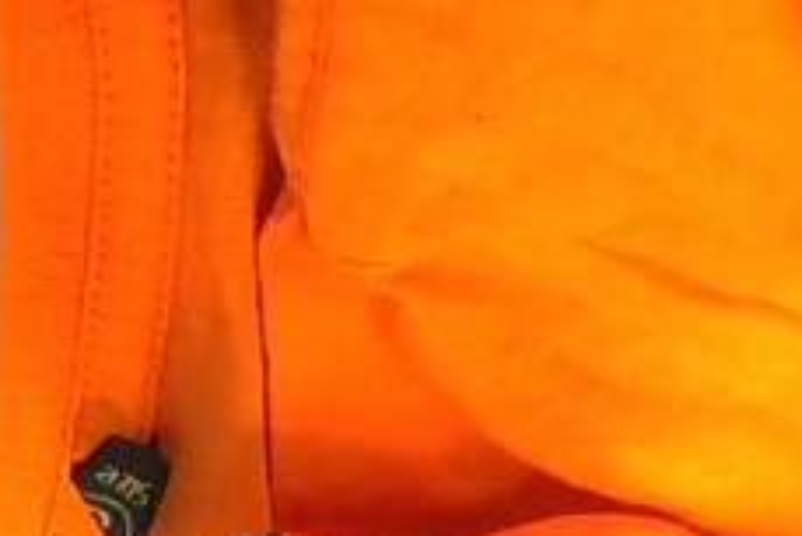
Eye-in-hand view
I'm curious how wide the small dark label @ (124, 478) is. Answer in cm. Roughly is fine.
1 centimetre
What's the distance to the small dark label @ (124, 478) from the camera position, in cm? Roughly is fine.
18 centimetres
